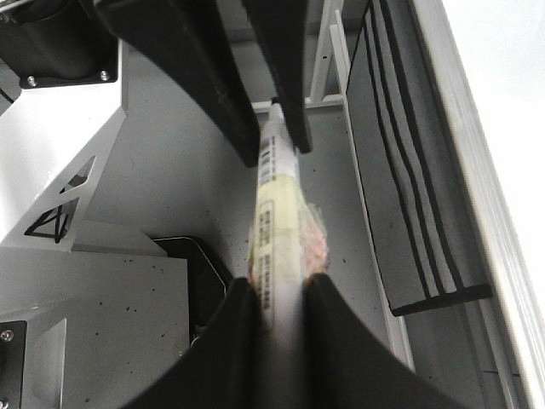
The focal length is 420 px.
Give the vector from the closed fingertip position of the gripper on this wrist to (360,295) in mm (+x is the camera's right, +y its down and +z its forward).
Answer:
(215, 222, 946)

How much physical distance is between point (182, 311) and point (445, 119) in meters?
0.687

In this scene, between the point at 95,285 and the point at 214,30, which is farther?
the point at 95,285

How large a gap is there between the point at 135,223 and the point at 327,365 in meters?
1.131

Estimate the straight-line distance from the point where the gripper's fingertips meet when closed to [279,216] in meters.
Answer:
0.026

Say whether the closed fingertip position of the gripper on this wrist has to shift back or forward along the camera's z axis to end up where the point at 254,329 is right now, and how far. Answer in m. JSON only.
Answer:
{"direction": "back", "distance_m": 0.023}

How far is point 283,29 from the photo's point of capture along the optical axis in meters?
0.114

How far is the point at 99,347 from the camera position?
22.66 inches

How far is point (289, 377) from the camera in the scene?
8.9cm

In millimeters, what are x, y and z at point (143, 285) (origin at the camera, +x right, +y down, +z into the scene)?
(-226, 153, 714)

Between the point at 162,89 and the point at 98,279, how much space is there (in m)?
0.798

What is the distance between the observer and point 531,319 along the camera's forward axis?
0.244 m

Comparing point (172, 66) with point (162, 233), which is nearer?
point (172, 66)

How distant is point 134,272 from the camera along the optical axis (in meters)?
0.697

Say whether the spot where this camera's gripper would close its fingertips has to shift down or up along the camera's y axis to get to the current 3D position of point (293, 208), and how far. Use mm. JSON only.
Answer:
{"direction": "up", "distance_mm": 28}

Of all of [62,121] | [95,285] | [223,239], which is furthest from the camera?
[223,239]

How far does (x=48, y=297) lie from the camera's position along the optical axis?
508 mm

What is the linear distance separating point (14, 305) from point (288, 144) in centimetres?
44.9

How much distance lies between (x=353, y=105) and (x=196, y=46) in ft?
1.958

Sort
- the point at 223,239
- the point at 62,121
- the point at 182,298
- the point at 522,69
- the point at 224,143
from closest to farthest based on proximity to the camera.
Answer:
the point at 522,69 → the point at 62,121 → the point at 182,298 → the point at 223,239 → the point at 224,143

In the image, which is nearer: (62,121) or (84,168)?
(62,121)

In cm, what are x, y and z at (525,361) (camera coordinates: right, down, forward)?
(14.4, 9.6, 24.3)

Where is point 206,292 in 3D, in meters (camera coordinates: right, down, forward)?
(-0.157, 0.220, 0.946)

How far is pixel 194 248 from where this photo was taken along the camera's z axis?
97.8 centimetres

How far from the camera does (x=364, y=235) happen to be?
3.656 feet

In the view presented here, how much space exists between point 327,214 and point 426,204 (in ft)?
2.302

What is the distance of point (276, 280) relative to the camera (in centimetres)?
10.5
